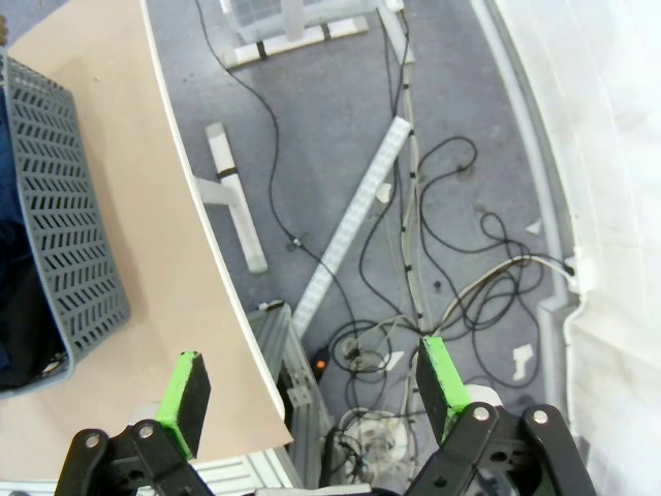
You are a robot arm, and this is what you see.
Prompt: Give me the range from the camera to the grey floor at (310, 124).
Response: Approximately 1.18 m

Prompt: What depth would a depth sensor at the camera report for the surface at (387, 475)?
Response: Approximately 1.28 m

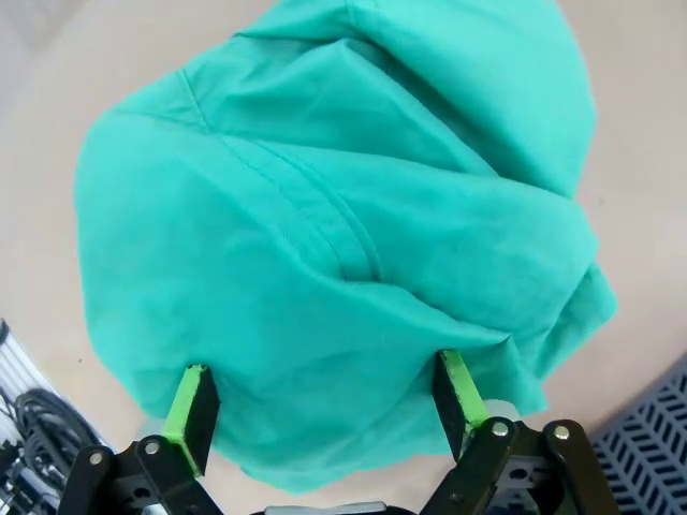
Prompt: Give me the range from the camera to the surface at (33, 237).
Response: Approximately 0.21 m

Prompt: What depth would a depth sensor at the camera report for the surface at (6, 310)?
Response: Approximately 0.23 m

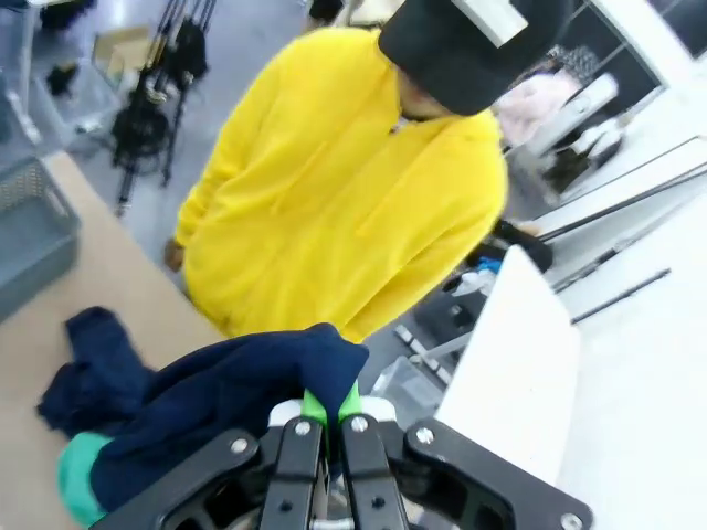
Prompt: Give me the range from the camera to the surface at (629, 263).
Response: Approximately 2.58 m

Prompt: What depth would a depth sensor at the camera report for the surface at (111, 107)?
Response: Approximately 1.74 m

